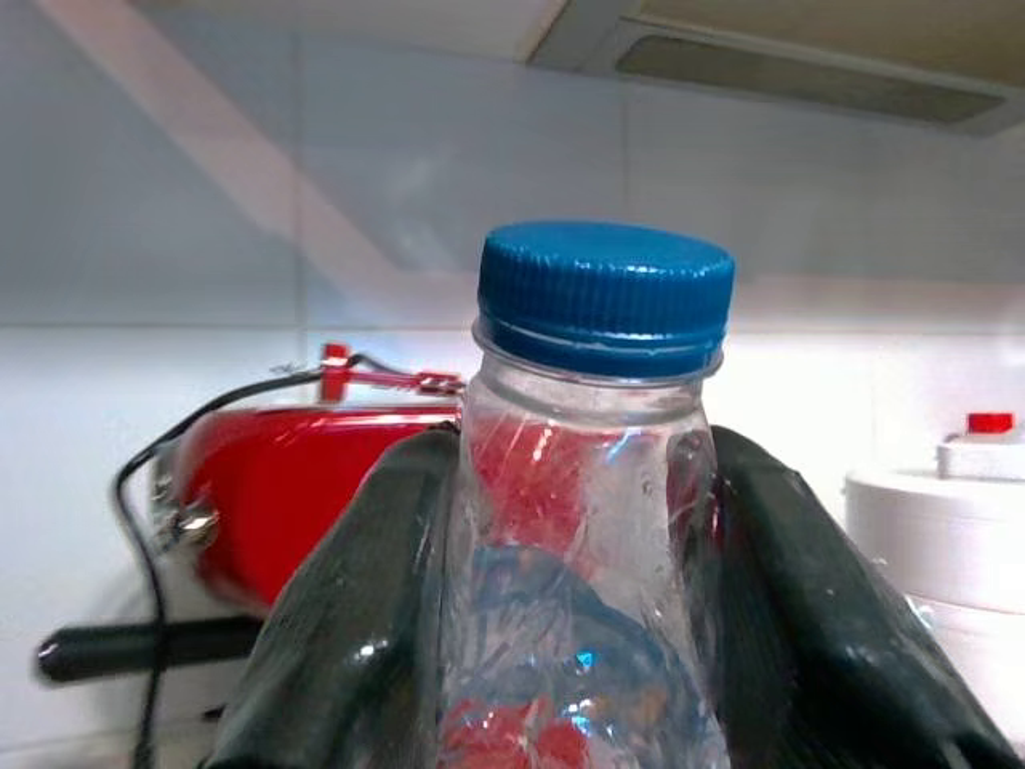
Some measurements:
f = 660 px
| the blue cap length | 2.9 centimetres |
| lens-to-blue cap distance | 6.5 centimetres |
